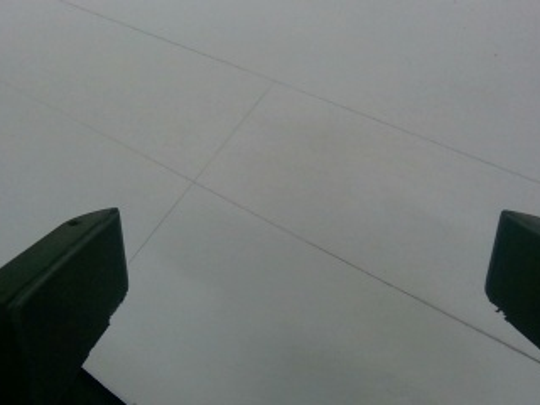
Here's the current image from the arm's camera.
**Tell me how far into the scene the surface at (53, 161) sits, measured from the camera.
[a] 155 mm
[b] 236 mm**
[b]

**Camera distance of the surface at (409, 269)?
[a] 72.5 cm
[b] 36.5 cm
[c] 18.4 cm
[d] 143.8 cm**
[c]

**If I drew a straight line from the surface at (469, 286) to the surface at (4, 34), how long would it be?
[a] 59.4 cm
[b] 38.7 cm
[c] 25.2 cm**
[b]

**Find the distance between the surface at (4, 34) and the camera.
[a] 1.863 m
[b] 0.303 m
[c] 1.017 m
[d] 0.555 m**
[b]

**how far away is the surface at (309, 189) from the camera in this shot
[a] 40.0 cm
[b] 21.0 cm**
[b]

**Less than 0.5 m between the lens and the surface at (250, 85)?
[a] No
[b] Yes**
[b]

